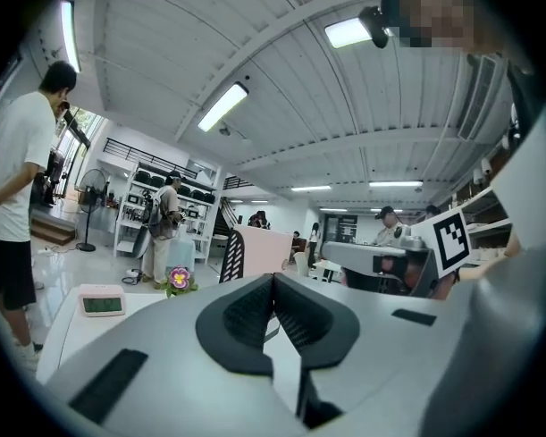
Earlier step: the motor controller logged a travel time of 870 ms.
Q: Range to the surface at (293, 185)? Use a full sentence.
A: The camera is separated from the surface at (293, 185) by 15.7 ft.
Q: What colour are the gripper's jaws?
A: Black
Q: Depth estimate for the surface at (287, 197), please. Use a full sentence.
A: The estimated depth of the surface at (287, 197) from the camera is 16.2 ft.
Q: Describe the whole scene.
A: A gripper points out over a pale surface in a bright, open workspace with a white ceiling and strip lights. A small digital display and a flower sit on the left, and a black-and-white square marker is on the right. Several people are around the room, with shelves and a fan in the background.
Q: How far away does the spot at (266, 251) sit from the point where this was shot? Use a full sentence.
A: The distance between the lens and the spot at (266, 251) is 1.3 ft.
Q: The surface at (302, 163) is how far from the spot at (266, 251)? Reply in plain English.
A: Straight-line distance, the spot at (266, 251) to the surface at (302, 163): 10.7 ft.
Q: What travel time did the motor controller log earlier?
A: The motor controller logged a travel time of 870 ms.
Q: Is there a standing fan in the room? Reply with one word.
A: Yes
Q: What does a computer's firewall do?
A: A firewall monitors network traffic and blocks connections that its rules do not allow.
